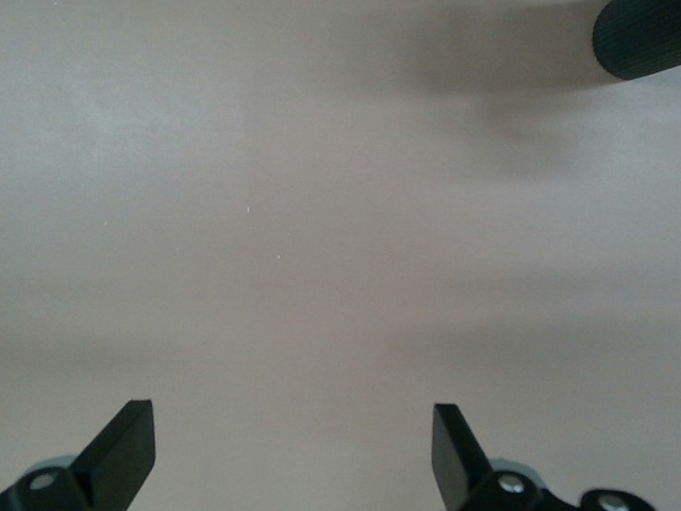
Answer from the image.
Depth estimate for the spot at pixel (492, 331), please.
600 mm
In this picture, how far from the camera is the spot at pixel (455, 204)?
572 mm
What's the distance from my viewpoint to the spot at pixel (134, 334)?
591 mm
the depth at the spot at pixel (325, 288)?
586 mm
